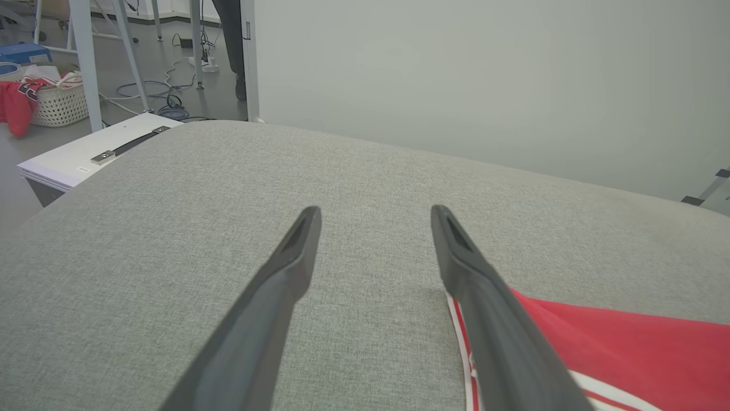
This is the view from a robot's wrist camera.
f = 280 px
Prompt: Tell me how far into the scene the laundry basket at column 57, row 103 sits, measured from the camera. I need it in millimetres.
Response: 900 mm

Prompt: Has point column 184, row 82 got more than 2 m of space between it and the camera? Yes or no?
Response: No

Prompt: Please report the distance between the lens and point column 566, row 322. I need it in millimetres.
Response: 220 mm

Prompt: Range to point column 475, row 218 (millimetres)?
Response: 309 mm

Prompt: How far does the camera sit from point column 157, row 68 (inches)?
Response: 64.2 in

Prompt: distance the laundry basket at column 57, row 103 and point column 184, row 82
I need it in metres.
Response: 0.691 m

